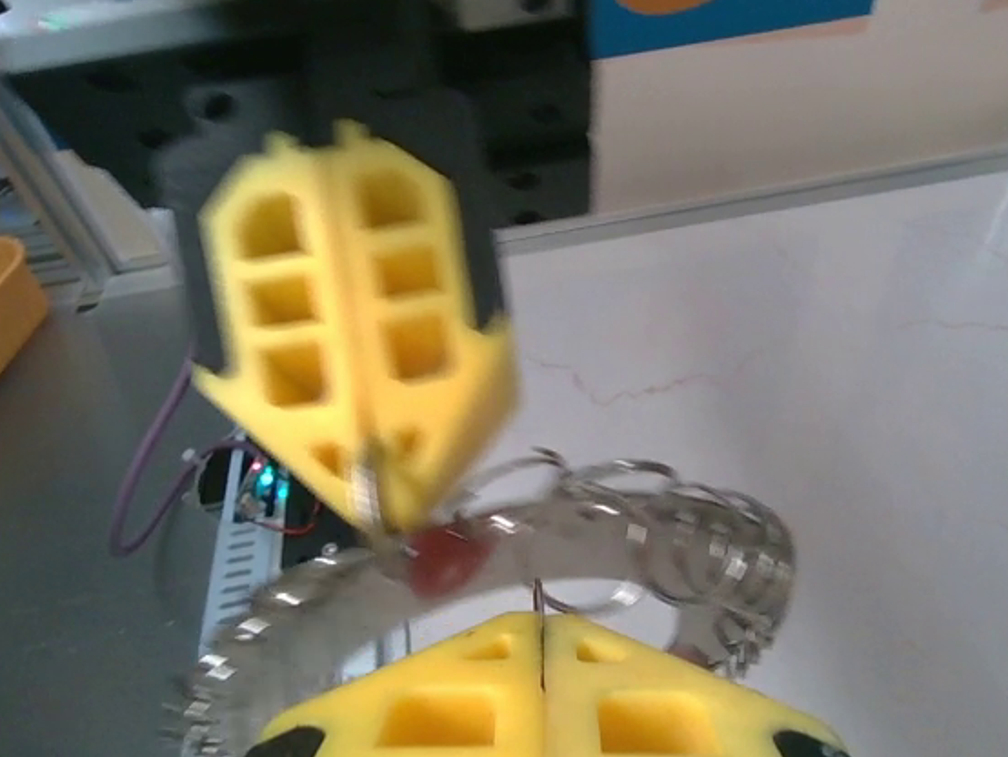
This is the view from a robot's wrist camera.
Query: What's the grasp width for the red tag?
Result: About 0.012 metres.
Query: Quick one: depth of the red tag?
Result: About 0.116 metres.
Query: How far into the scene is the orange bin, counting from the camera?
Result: About 0.613 metres.
